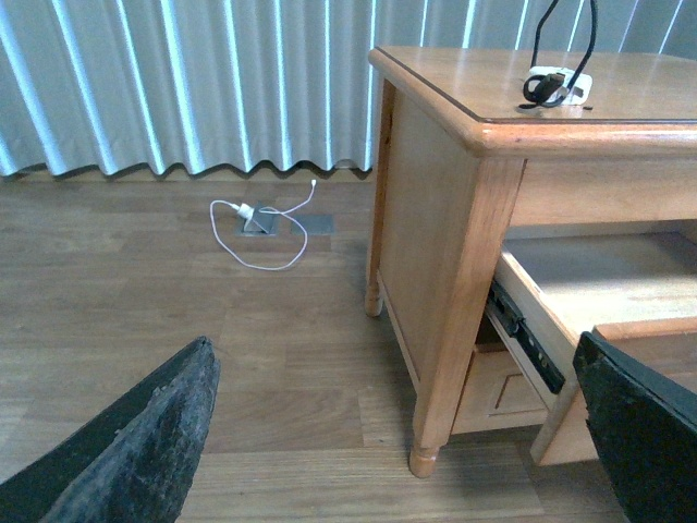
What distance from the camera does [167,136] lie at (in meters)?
1.460

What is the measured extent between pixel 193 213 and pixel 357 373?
0.824 meters

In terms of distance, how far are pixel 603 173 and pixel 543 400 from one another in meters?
0.197

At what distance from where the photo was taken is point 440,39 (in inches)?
53.49

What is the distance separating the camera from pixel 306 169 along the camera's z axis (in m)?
1.664

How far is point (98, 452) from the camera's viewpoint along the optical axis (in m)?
0.065

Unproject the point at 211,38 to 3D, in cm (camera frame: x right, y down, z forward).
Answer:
(-41.1, -69.1, 130.2)

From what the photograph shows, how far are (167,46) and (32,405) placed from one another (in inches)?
40.95

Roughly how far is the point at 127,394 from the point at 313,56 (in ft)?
4.810

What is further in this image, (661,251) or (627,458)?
(661,251)

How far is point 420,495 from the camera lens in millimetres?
614

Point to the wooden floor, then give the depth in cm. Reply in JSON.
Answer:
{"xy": [164, 295], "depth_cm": 99.1}

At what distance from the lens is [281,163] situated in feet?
5.126

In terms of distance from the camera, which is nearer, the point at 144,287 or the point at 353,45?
the point at 144,287

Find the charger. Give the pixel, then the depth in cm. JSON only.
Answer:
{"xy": [558, 83], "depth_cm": 34.2}

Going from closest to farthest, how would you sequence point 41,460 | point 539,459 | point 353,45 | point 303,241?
point 41,460 < point 539,459 < point 303,241 < point 353,45

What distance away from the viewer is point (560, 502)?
604mm

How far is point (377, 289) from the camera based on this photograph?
0.901 metres

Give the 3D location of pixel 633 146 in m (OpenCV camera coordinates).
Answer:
(0.223, -0.095, 0.336)
